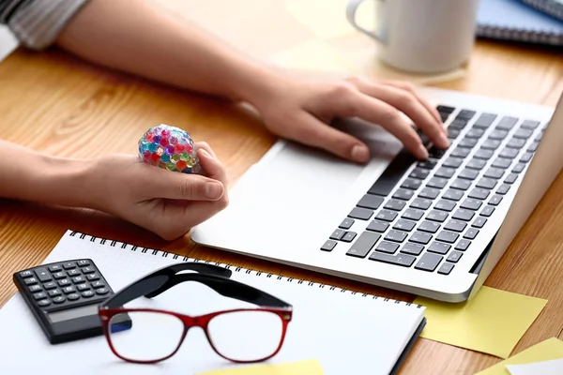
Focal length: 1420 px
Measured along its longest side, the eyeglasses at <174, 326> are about 5 inches.
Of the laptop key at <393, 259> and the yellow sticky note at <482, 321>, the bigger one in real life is the yellow sticky note.
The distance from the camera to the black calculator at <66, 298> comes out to 41 inches.
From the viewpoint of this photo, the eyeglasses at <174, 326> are 41 inches away.
